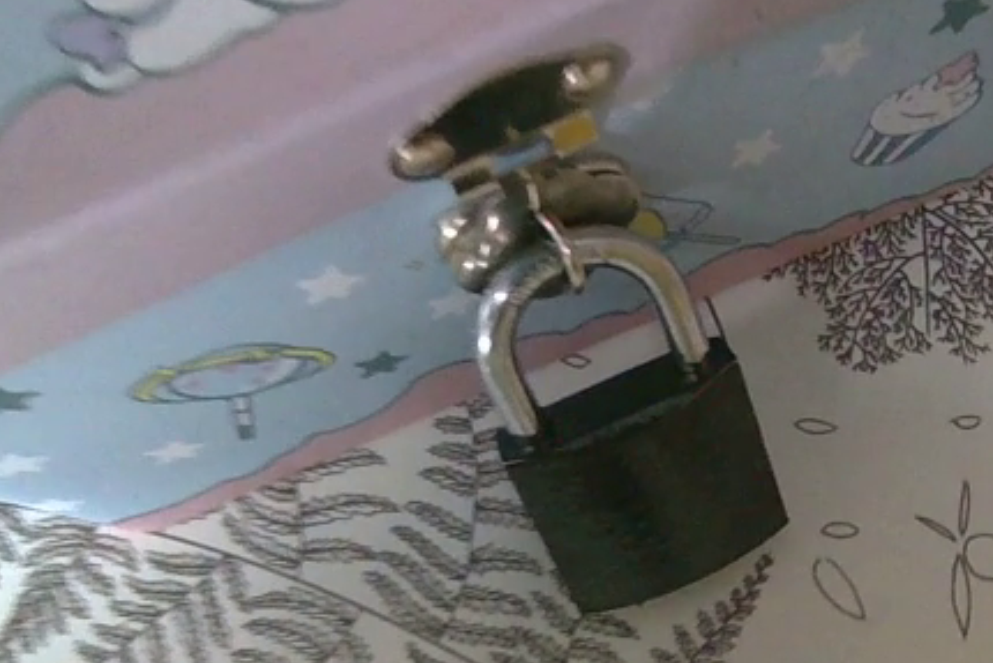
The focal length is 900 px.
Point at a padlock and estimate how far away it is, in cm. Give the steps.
Location: (645, 486)
Endpoints: (507, 468), (732, 355)
Size in pixels = sqrt((732 - 507)**2 + (468 - 355)**2) = 252 px
Real size ~ 3.1 cm
Distance from the camera = focal length * real size / size in pixels = 900 * 3.1 / 252 = 11.1 cm
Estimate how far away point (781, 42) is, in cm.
8.8
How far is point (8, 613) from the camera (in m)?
0.143
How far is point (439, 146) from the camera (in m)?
0.080
